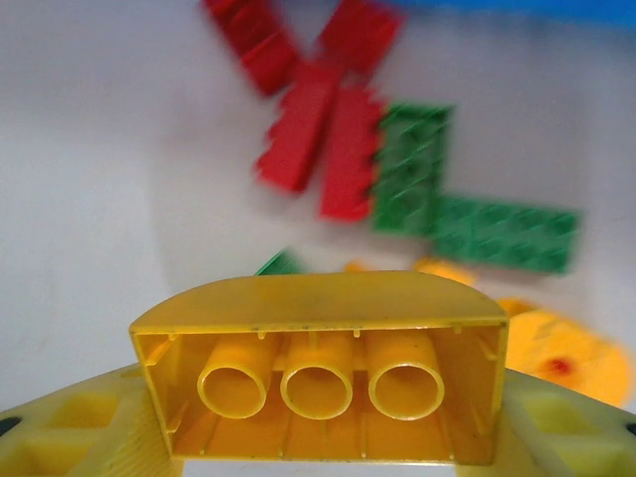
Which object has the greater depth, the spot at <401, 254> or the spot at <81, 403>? the spot at <401, 254>
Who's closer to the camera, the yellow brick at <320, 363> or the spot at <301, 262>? the yellow brick at <320, 363>
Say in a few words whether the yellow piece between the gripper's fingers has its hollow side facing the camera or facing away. Facing the camera
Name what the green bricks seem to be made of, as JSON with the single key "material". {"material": "plastic"}
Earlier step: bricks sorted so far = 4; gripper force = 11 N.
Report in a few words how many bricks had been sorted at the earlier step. 4 bricks
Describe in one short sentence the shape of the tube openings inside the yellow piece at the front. The tube openings are round.
